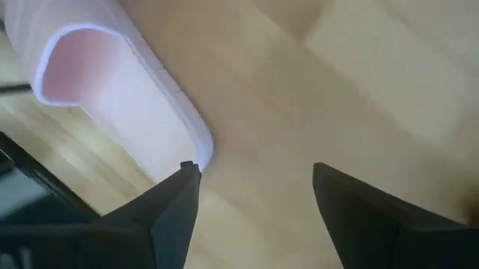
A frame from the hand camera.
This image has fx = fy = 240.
Prompt: Determine if the end effector, advanced 6 centimetres along its pointing direction, would still be short of the pink slide at (95, 71).
Response: yes

Prompt: Across and up/down, how far is the pink slide at (95, 71) from where the TCP is pointing (cm)?
Response: 14.7 centimetres to the left / 3.2 centimetres up

